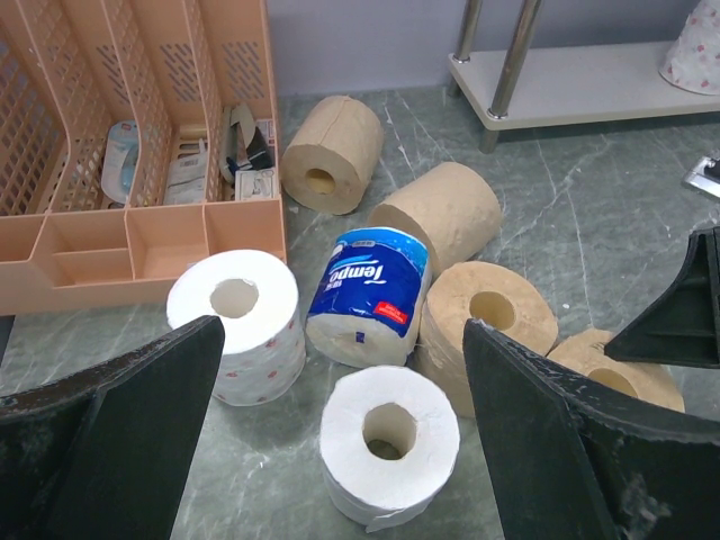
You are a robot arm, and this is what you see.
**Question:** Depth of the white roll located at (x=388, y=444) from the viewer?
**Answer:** Around 39 centimetres

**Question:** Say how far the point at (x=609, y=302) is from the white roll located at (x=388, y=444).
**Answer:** Around 33 centimetres

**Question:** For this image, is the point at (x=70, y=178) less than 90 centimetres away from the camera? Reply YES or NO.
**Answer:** YES

